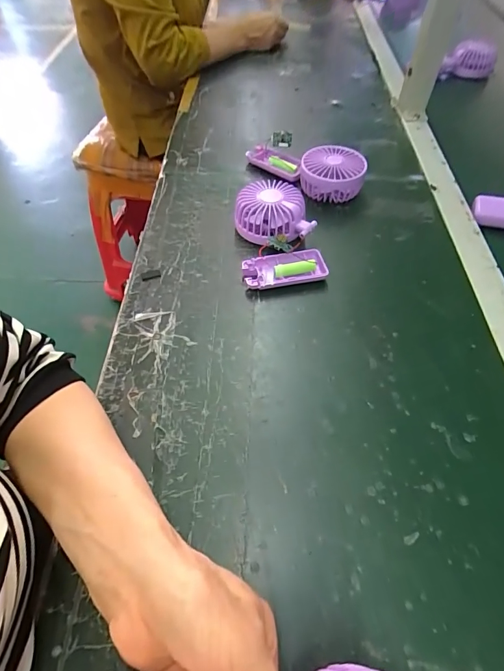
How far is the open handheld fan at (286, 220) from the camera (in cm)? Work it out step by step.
Endpoints: (275, 180), (275, 288)
Real size ~ 12.9 cm
Size in the image = 288 - 180 = 108 px
Focal length ~ 380 px
Depth = focal length * real size / size in the image = 380 * 12.9 / 108 = 45.4 cm
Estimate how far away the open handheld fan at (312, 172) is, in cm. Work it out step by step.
Endpoints: (249, 163), (367, 163)
Real size ~ 16.9 cm
Size in the image = 367 - 249 = 118 px
Depth = focal length * real size / size in the image = 380 * 16.9 / 118 = 54.4 cm
